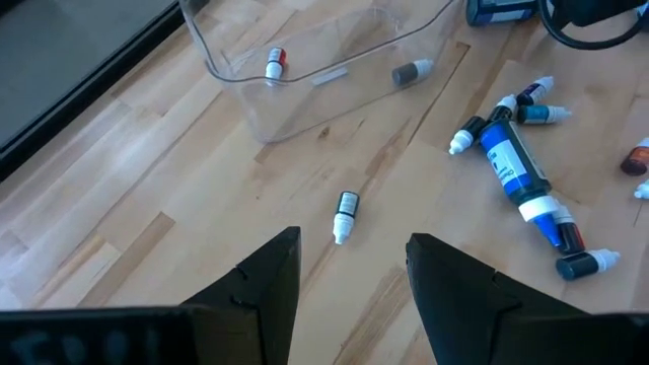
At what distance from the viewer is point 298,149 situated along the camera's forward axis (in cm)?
35.1

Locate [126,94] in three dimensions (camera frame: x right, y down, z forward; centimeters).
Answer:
(-25.1, -11.4, 40.7)

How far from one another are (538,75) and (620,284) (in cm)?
23.1

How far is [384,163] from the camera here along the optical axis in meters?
0.336

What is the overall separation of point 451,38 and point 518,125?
0.144 metres

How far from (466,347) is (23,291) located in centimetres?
39.9

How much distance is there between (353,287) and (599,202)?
0.242 m

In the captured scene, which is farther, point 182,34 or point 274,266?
point 182,34

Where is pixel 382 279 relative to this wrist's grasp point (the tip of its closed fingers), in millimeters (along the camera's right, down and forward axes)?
(38, 62, 176)

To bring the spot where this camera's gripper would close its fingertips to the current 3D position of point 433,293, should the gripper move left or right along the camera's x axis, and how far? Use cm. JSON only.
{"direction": "right", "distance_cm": 1.8}

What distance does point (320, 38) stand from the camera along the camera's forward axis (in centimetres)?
42.3

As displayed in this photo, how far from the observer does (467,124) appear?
13.07 inches

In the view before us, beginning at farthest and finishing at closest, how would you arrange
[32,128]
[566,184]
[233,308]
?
[32,128] → [566,184] → [233,308]

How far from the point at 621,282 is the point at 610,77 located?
0.232m

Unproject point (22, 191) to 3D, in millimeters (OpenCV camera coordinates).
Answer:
(-333, 6, 355)

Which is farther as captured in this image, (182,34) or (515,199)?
(182,34)

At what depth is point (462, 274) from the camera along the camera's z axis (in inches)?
2.93

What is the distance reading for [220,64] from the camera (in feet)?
1.366

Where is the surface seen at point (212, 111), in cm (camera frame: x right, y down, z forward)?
(-13.5, -8.8, 38.4)

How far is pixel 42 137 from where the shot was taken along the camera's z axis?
377 millimetres

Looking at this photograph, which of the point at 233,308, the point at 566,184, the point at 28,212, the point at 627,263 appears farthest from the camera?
the point at 28,212

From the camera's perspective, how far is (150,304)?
0.292m

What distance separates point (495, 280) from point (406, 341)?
0.220m

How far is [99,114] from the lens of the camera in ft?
1.299

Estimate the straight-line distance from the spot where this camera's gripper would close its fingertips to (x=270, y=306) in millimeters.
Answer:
49

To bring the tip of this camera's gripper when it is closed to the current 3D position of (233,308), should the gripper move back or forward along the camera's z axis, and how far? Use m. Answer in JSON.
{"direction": "back", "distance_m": 0.054}

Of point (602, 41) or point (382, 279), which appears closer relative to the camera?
point (382, 279)
